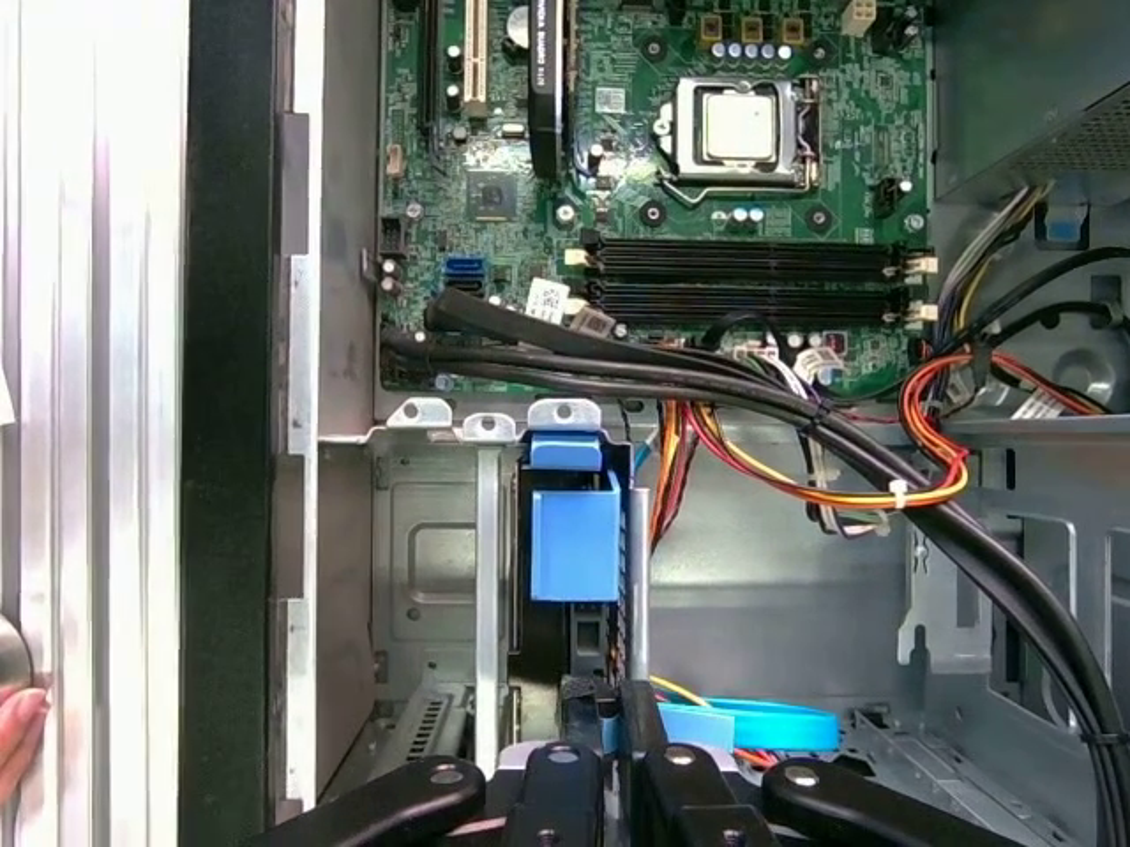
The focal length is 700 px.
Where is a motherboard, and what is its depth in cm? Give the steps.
Location: (622, 168)
Opposite edges: (378, 196), (927, 196)
Size in the image = 927 − 378 = 549 px
Actual size ≈ 24.7 cm
Distance = focal length × actual size / size in the image = 700 × 24.7 / 549 = 31.5 cm
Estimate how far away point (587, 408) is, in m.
0.166
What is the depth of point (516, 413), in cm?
31.3
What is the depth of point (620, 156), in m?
0.310
